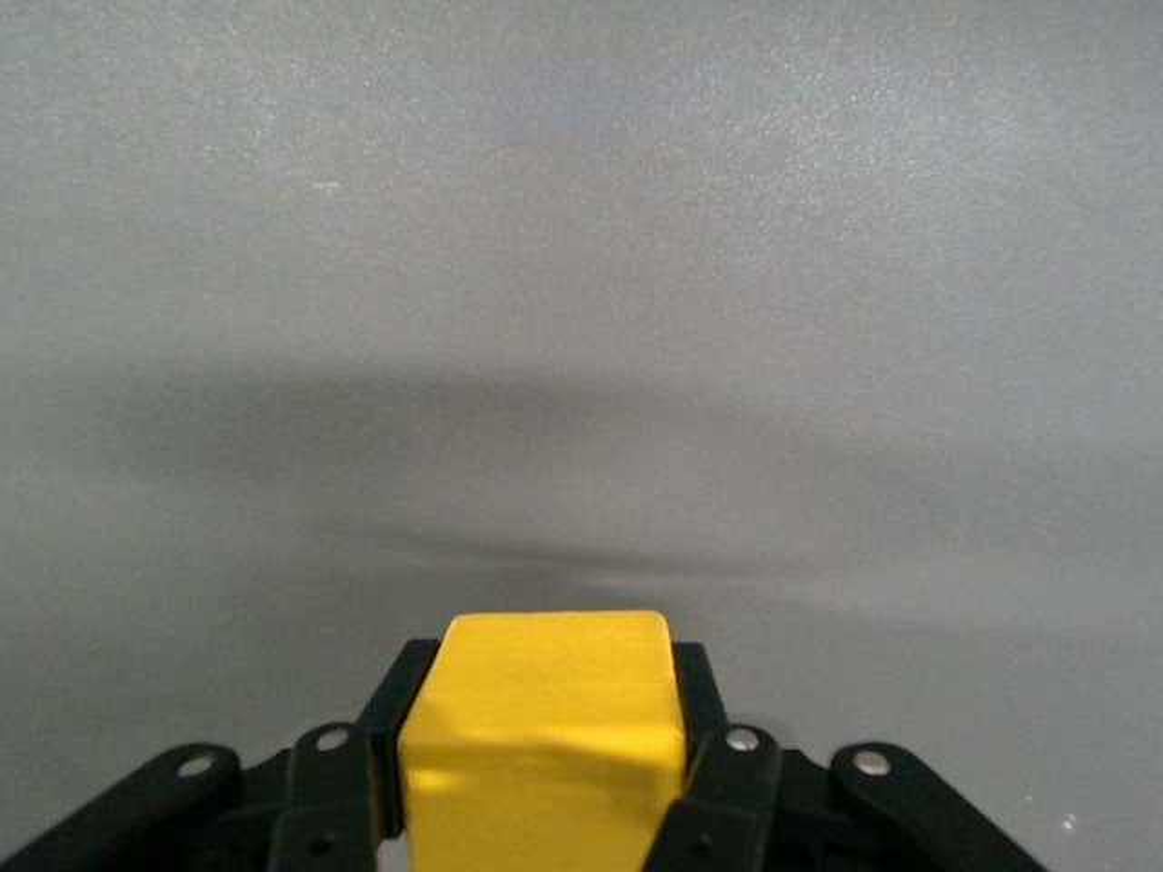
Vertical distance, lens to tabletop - 201 millimeters
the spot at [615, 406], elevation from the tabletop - 0 millimeters
